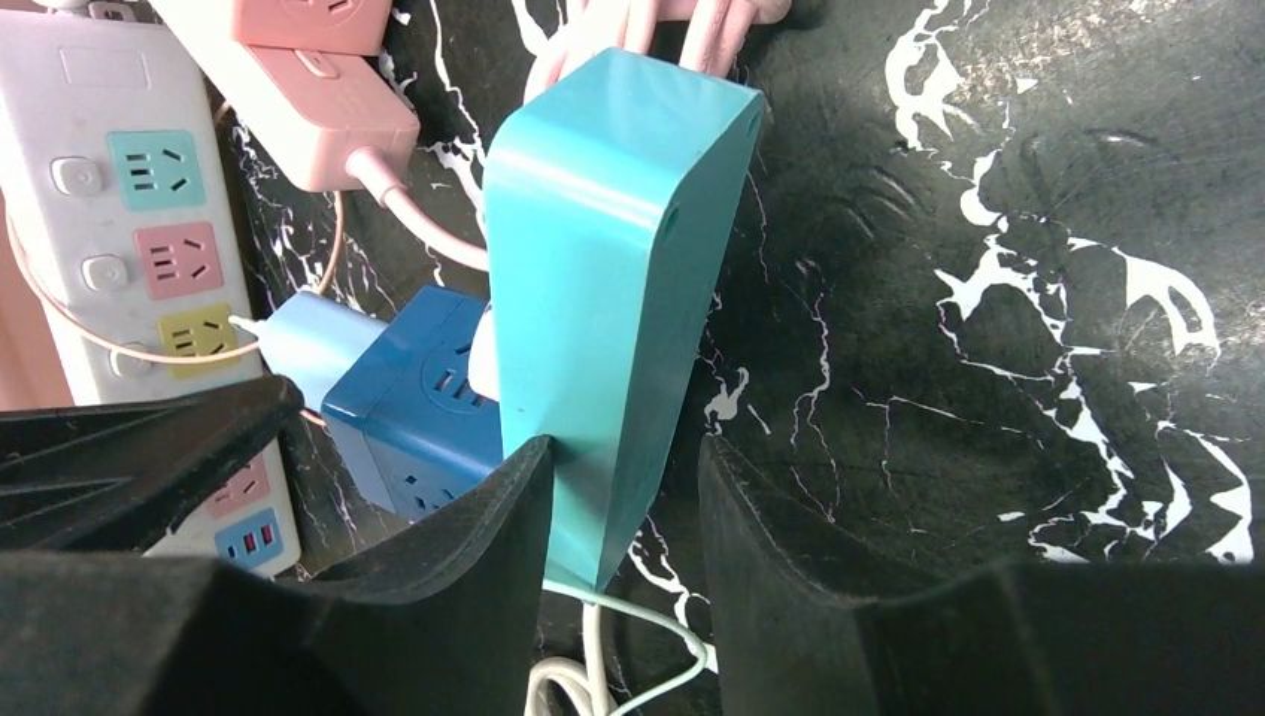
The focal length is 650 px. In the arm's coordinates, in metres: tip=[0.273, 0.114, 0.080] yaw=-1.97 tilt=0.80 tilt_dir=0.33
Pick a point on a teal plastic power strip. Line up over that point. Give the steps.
Teal plastic power strip: pixel (621, 155)
Spot straight below the gripper: (625, 447)
Gap right in the picture ≈ 0.018 m
Gap up in the picture ≈ 0.064 m
Picture right, in the arm's axes = (cos(yaw), sin(yaw)) = (cos(-1.97), sin(-1.97)) = (-0.389, -0.921)
Picture up, in the arm's axes = (-sin(yaw), cos(yaw)) = (0.921, -0.389)
Move = gap right × picture right + gap up × picture up = 0.018 × (-0.389, -0.921) + 0.064 × (0.921, -0.389) = (0.052, -0.041) m
Goal = tip + move = (0.273, 0.114) + (0.052, -0.041) = (0.325, 0.073) m
Length of the move = √(0.052² + (-0.041)²) = 0.066 m
Lined up already (within 0.02 m)? 0.066 ≥ 0.02, so no
